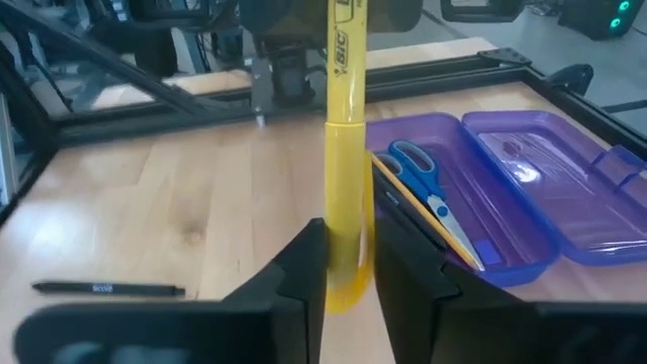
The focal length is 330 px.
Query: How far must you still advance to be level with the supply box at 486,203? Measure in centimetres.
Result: 21.0
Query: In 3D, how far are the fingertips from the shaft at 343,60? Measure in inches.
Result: 2.2
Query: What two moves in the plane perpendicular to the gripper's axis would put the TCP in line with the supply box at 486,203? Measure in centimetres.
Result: right: 15.6 and down: 8.2
